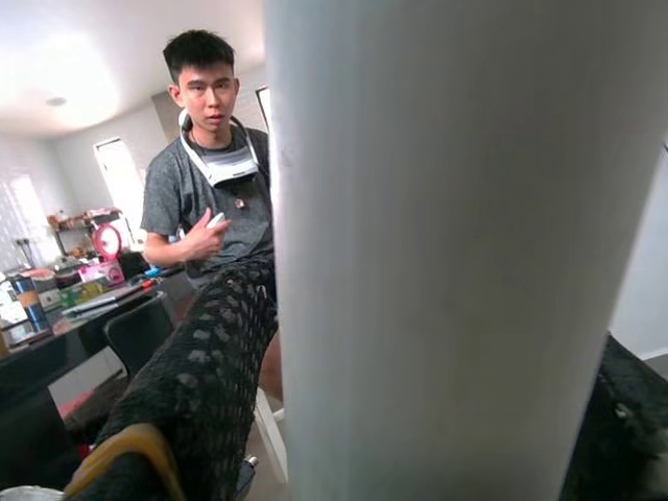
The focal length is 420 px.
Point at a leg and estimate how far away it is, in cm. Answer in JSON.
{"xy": [459, 251], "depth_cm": 4.8}
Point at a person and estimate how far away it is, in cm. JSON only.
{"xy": [208, 177], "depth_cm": 118.8}
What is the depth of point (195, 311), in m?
0.07
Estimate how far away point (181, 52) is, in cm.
96.1
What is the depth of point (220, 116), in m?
1.06
